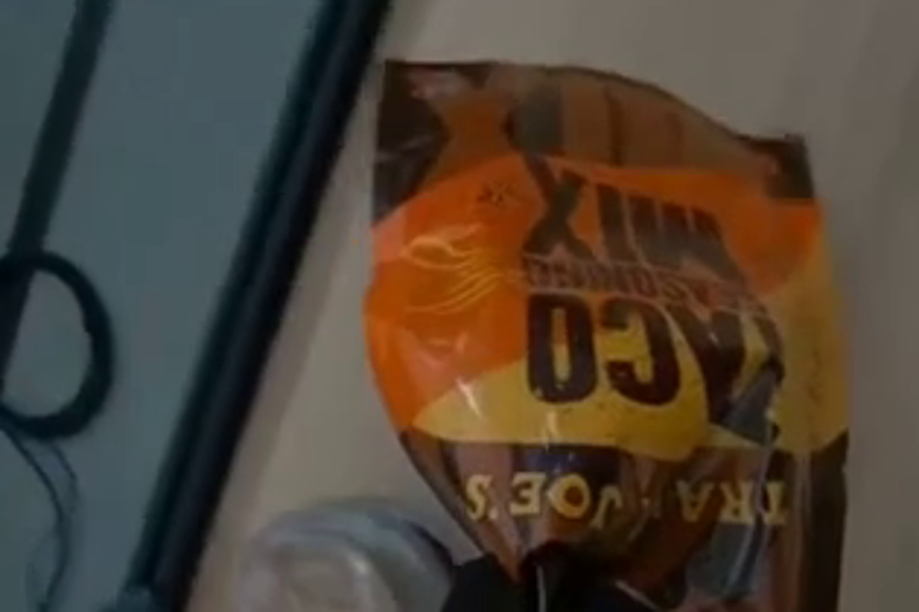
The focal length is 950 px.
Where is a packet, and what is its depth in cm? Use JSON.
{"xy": [605, 324], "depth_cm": 10.7}
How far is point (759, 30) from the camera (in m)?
0.32
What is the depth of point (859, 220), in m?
0.30
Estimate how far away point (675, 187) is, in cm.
12.4
